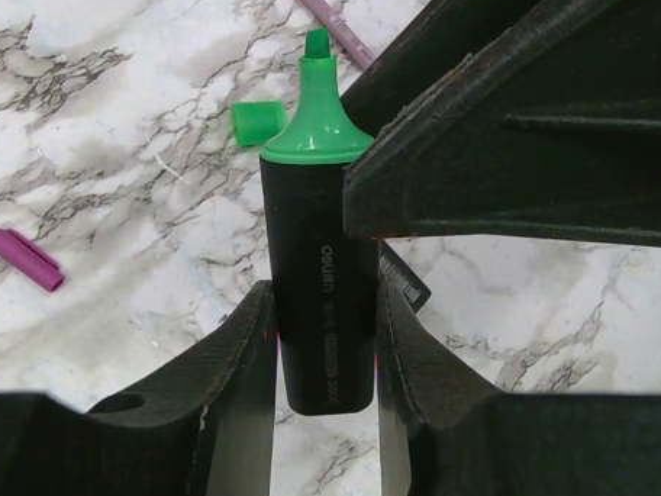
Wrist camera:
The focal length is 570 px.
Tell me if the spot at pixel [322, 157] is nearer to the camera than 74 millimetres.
no
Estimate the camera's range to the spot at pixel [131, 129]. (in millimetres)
about 332 millimetres
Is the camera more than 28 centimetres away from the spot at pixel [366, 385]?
no
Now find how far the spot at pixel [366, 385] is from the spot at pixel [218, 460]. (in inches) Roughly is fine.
about 3 inches
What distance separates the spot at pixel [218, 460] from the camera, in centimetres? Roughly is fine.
about 8 centimetres
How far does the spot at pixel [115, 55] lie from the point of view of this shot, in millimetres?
about 340 millimetres
